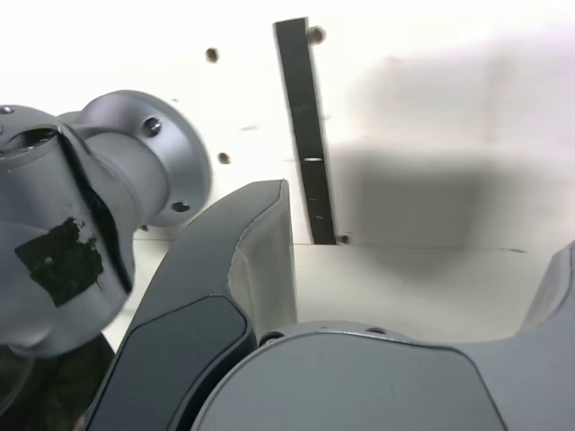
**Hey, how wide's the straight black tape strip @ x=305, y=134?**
0.019 m

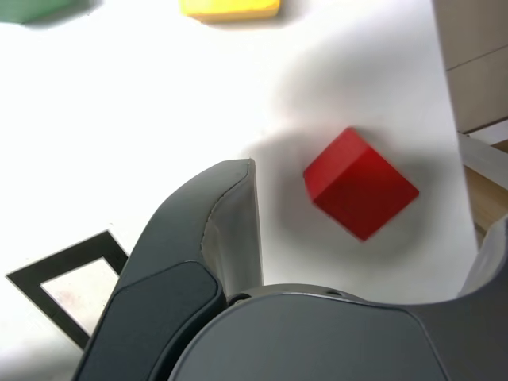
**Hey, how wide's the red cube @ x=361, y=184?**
0.053 m

